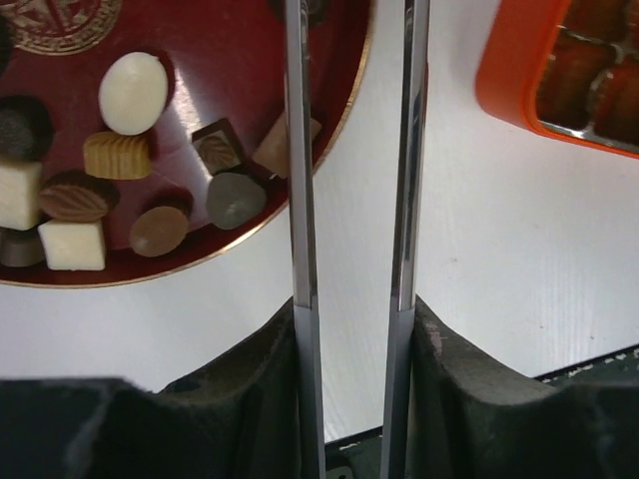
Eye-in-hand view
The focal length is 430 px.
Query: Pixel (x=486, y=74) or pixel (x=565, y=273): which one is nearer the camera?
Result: pixel (x=486, y=74)
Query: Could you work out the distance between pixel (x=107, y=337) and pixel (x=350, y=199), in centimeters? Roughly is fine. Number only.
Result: 18
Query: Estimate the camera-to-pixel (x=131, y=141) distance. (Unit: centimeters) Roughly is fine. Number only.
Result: 22
